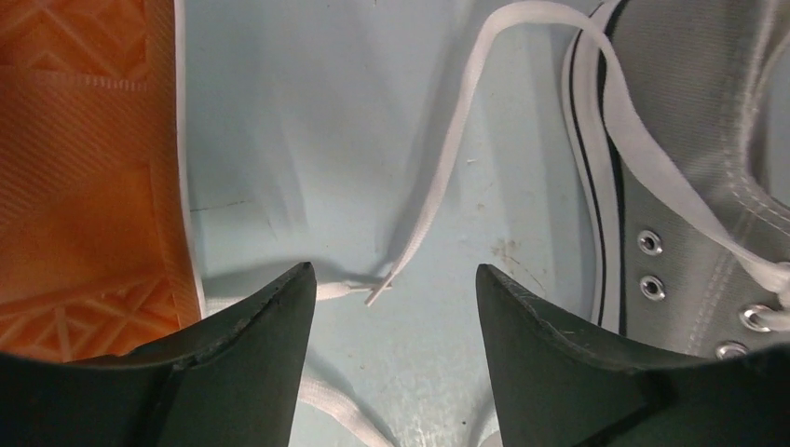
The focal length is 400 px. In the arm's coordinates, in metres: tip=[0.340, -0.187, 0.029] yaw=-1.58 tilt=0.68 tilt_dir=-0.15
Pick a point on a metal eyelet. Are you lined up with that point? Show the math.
Metal eyelet: pixel (651, 286)
Spot straight below the gripper: (385, 255)
Error right in the image ~ 0.094 m
Error up in the image ~ -0.003 m
Image right, in the arm's axes = (cos(yaw), sin(yaw)) = (cos(-1.58), sin(-1.58)) = (-0.009, -1.000)
Image up, in the arm's axes = (-sin(yaw), cos(yaw)) = (1.000, -0.009)
Move = error right * image right + error up * image up = 0.094 * (-0.009, -1.000) + (-0.003) * (1.000, -0.009) = (-0.004, -0.094) m
New position = tip + move = (0.340, -0.187) + (-0.004, -0.094) = (0.336, -0.281) m
Length of the move = sqrt((-0.004)**2 + (-0.094)**2) = 0.094 m
Lined up (within 0.02 m)? 0.094 >= 0.02, so no
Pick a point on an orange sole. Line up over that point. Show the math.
Orange sole: pixel (100, 289)
Spot straight below the gripper: (385, 255)
Error right in the image ~ -0.089 m
Error up in the image ~ 0.005 m, ignoring height (the point only appears below the landing spot because of the viewpoint)
Image right, in the arm's axes = (cos(yaw), sin(yaw)) = (cos(-1.58), sin(-1.58)) = (-0.009, -1.000)
Image up, in the arm's axes = (-sin(yaw), cos(yaw)) = (1.000, -0.009)
Move = error right * image right + error up * image up = -0.089 * (-0.009, -1.000) + 0.005 * (1.000, -0.009) = (0.006, 0.089) m
New position = tip + move = (0.340, -0.187) + (0.006, 0.089) = (0.346, -0.098) m
Length of the move = sqrt(0.006**2 + 0.089**2) = 0.089 m
Lined up already (within 0.02 m)? 0.089 >= 0.02, so no
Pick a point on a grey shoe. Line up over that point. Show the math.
Grey shoe: pixel (681, 297)
Spot straight below the gripper: (385, 255)
Error right in the image ~ 0.099 m
Error up in the image ~ -0.005 m
Image right, in the arm's axes = (cos(yaw), sin(yaw)) = (cos(-1.58), sin(-1.58)) = (-0.009, -1.000)
Image up, in the arm's axes = (-sin(yaw), cos(yaw)) = (1.000, -0.009)
Move = error right * image right + error up * image up = 0.099 * (-0.009, -1.000) + (-0.005) * (1.000, -0.009) = (-0.006, -0.099) m
New position = tip + move = (0.340, -0.187) + (-0.006, -0.099) = (0.334, -0.286) m
Length of the move = sqrt((-0.006)**2 + (-0.099)**2) = 0.099 m
Lined up already (within 0.02 m)? 0.099 >= 0.02, so no
